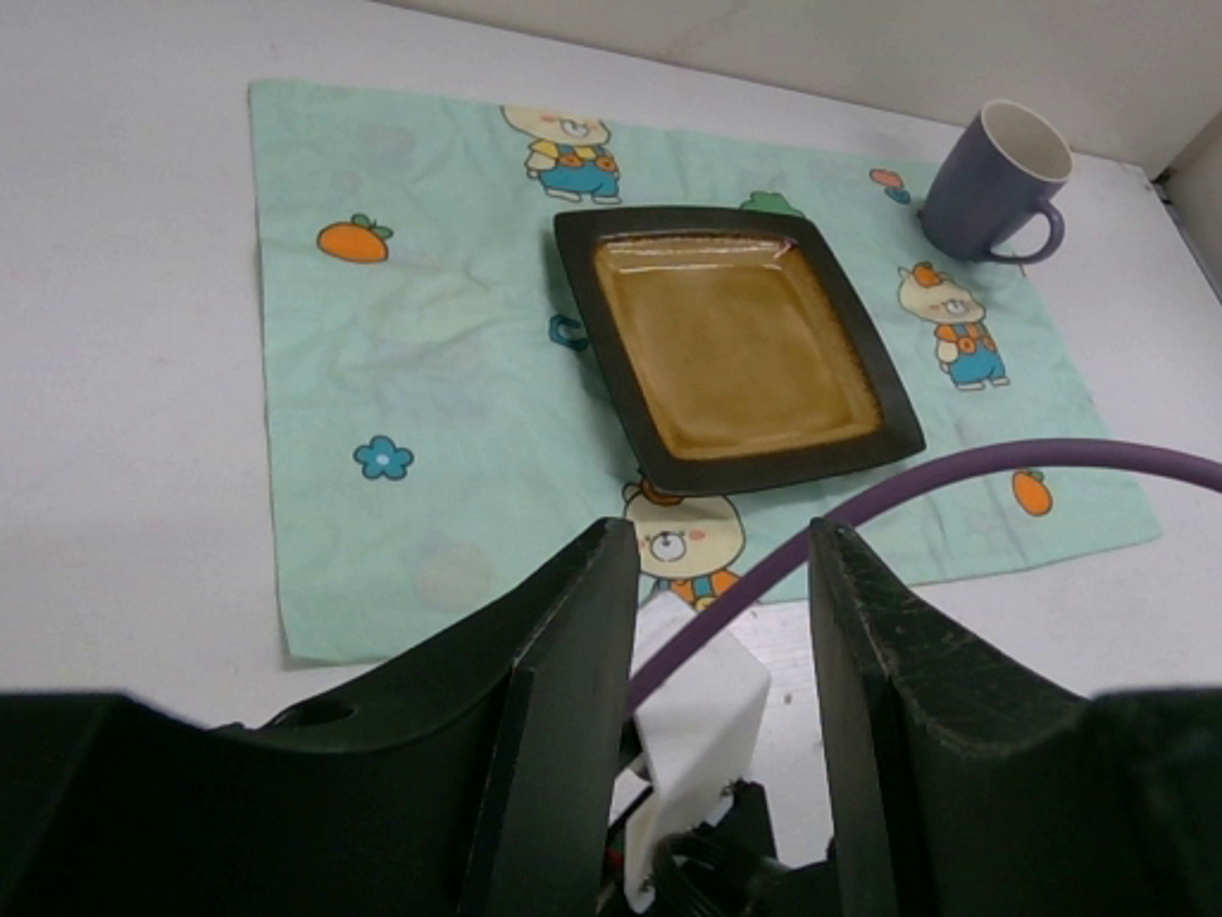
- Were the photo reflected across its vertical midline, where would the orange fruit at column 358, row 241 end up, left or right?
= right
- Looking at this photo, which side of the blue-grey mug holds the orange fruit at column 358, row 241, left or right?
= left
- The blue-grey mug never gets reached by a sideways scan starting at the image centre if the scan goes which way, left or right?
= left
